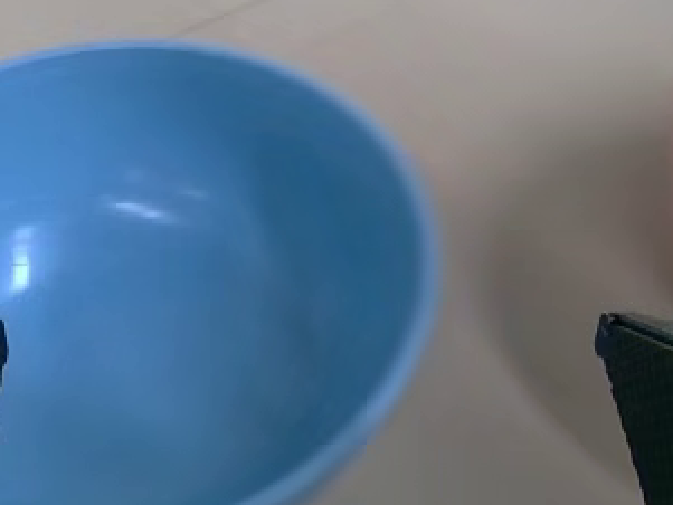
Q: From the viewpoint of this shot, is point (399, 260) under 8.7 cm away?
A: no
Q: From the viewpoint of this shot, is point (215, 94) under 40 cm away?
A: yes
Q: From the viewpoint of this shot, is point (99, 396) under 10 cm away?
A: no
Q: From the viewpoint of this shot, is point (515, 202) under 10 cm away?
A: no
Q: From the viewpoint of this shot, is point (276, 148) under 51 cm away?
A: yes
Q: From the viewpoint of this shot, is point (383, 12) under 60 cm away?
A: yes
